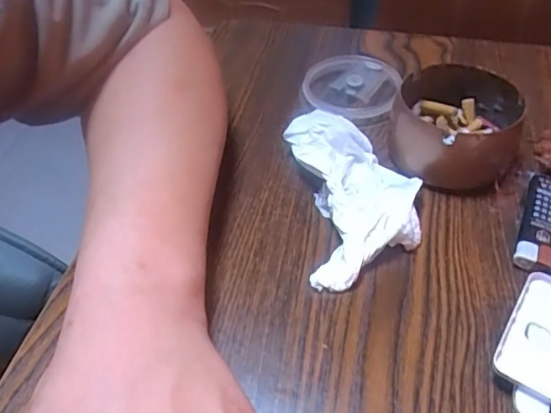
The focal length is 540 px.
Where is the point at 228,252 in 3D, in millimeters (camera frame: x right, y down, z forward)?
(-29, 29, 341)

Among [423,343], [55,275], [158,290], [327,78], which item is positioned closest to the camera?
[158,290]

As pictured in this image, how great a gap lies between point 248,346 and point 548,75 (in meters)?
0.397

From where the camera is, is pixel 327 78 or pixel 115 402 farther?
pixel 327 78

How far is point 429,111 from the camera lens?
40.8cm

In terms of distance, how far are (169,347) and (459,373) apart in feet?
0.491

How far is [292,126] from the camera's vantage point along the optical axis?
1.282 ft

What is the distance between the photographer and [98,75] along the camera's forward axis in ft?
1.129

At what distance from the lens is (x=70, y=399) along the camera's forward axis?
22.0 centimetres

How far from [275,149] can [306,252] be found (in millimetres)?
103

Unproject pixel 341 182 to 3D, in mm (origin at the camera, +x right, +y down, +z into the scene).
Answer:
(44, -16, 360)

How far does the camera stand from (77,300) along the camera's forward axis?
0.844ft

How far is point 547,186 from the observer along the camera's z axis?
1.171 ft

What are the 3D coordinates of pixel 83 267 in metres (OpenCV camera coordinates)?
(-0.095, 0.030, 0.270)

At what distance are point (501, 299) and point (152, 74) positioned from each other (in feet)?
0.814

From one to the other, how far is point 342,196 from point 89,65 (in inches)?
7.10

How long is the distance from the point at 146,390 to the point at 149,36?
0.232 m

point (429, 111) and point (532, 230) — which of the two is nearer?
point (532, 230)

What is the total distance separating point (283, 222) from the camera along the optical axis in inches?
14.09

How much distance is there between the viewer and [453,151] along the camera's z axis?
358mm

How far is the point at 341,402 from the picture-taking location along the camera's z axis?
273 mm

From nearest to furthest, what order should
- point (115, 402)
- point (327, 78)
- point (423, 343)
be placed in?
point (115, 402) → point (423, 343) → point (327, 78)

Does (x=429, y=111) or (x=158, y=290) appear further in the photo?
(x=429, y=111)
